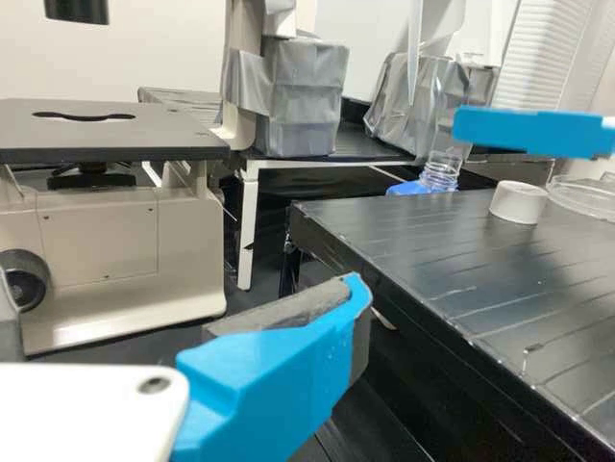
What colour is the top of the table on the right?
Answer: The tabletop is black.
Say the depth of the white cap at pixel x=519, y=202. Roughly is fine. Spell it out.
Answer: Thirty-four centimetres
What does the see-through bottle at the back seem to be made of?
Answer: It looks like it's made of clear plastic.
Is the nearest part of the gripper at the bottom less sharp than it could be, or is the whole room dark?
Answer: The room is brightly lit, though the picture is a little soft overall.
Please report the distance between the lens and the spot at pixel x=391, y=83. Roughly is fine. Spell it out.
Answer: Fifty-five centimetres
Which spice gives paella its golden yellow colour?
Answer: Saffron
